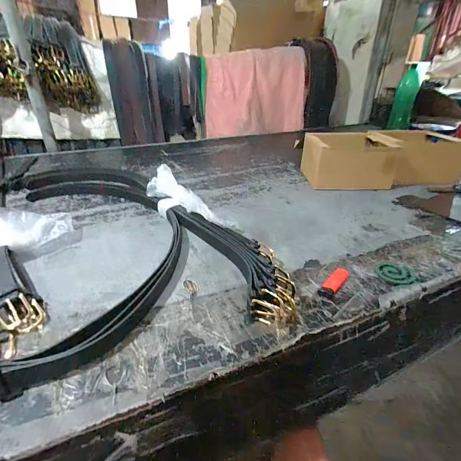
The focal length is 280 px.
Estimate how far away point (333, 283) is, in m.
0.489
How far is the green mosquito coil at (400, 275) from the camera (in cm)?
52.1
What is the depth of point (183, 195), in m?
0.663
